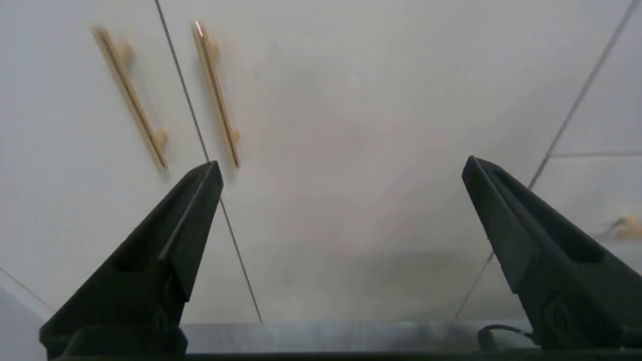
[INFO] the spot at 271,99 distance from lens (cm): 31.8
[INFO] the spot at 129,133 z distance from camera (cm): 34.4
[INFO] the spot at 423,269 depth (from camera) (cm): 54.8
